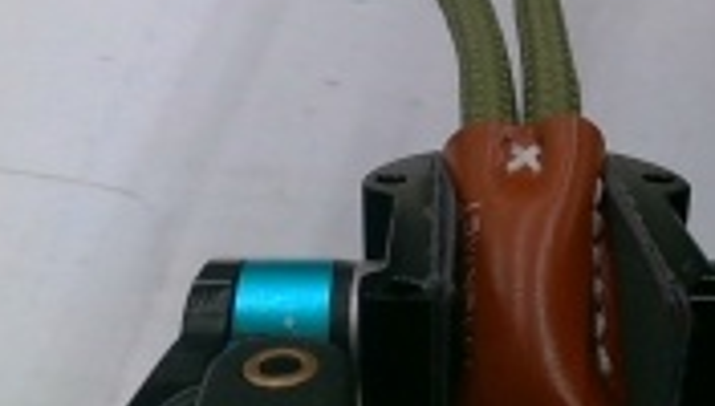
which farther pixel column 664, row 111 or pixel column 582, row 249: Pixel column 664, row 111.
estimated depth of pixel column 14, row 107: 12.9 inches.
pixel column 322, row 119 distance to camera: 12.4 inches.
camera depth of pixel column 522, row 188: 3.7 inches.
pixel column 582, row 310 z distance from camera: 3.4 inches.
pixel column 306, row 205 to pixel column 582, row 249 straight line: 8.2 inches.
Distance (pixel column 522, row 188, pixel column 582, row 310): 0.6 inches.
